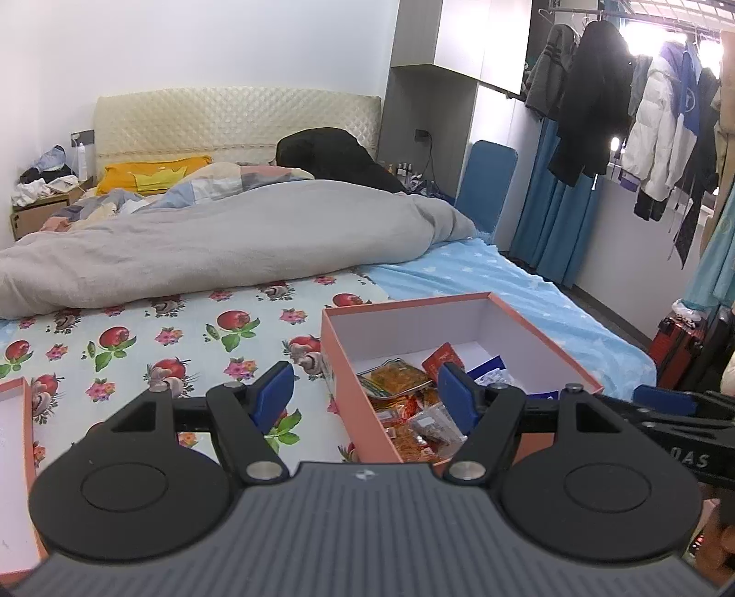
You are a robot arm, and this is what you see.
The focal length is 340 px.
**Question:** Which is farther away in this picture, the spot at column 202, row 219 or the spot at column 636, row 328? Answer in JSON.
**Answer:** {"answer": "spot at column 636, row 328"}

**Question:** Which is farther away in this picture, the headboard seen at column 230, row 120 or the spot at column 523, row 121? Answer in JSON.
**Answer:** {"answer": "spot at column 523, row 121"}

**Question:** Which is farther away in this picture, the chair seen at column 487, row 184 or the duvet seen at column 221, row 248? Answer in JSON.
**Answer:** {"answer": "chair"}

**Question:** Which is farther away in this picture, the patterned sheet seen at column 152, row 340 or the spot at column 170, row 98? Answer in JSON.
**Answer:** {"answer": "spot at column 170, row 98"}

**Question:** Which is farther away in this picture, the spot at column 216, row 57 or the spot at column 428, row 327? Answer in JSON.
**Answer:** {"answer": "spot at column 216, row 57"}

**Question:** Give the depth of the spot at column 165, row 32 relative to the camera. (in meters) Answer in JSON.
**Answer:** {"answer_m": 1.3}

